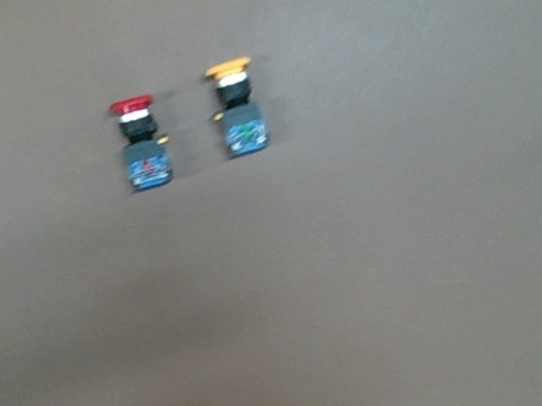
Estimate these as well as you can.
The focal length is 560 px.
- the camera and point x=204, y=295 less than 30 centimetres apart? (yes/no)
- No.
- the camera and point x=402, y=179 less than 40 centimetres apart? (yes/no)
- No.
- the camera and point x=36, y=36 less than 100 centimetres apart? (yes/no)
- Yes.
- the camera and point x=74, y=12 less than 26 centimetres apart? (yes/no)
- No.
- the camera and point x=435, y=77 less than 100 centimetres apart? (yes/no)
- Yes.
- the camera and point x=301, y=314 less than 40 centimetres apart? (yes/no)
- No.
